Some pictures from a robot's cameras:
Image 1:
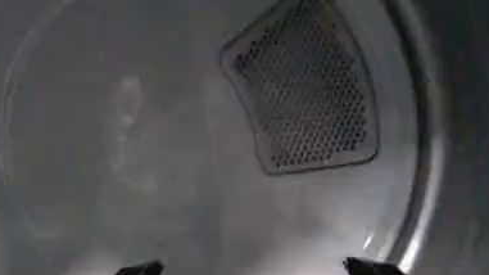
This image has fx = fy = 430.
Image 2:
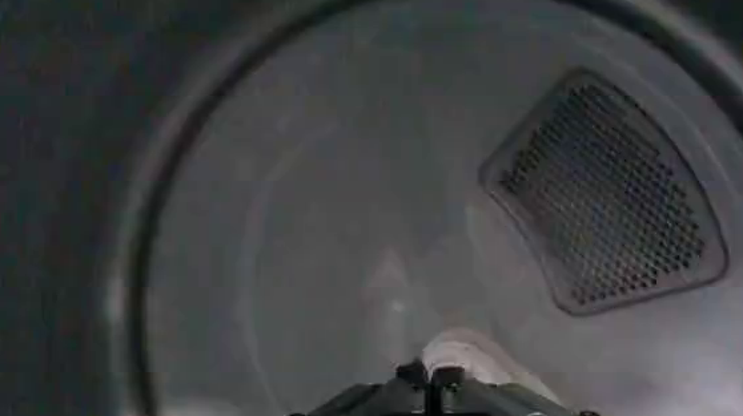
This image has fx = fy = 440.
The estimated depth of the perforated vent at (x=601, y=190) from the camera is 431mm.
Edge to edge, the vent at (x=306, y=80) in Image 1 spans 169mm.
